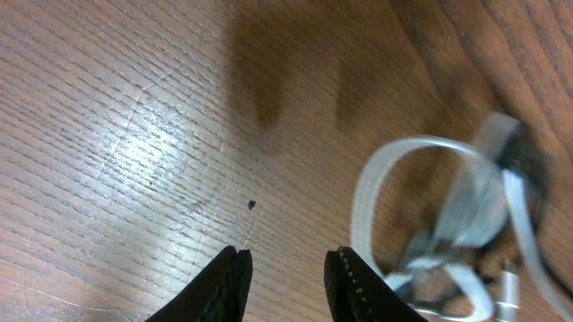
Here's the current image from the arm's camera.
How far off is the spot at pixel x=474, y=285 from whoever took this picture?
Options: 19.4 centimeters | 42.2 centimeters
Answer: 19.4 centimeters
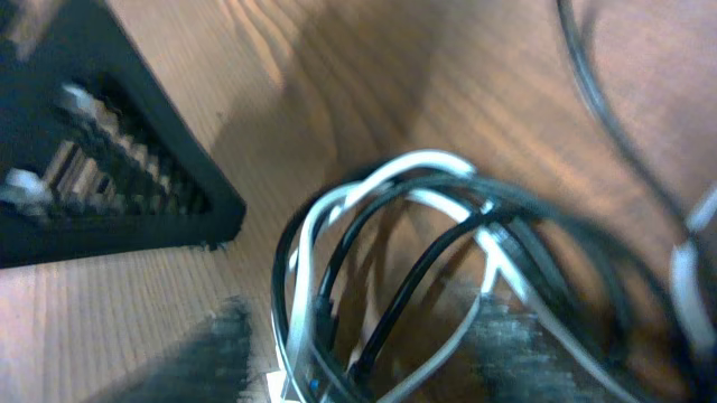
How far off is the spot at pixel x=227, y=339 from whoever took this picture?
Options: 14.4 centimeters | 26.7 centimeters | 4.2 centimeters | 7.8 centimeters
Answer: 7.8 centimeters
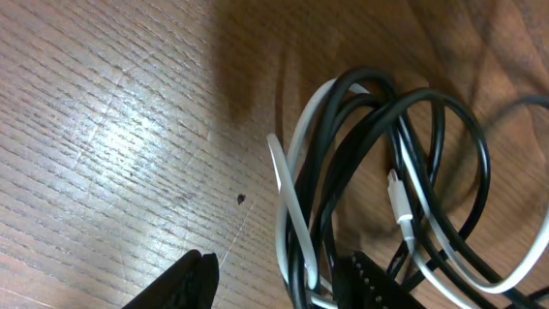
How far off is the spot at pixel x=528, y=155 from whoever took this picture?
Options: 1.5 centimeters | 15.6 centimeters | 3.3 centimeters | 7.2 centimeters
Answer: 15.6 centimeters
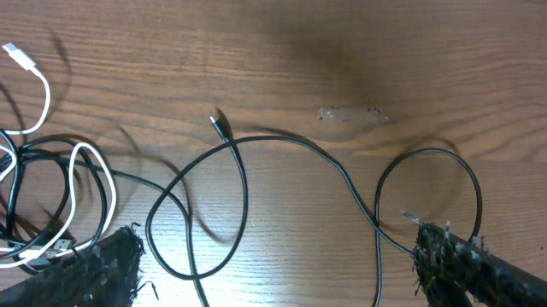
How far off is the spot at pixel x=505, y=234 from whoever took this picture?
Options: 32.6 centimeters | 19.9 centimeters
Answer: 32.6 centimeters
